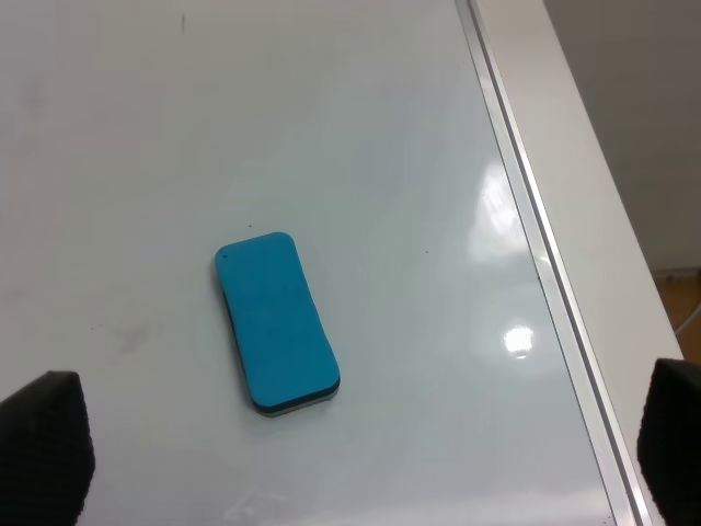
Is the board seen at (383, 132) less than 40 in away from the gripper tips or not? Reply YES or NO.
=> YES
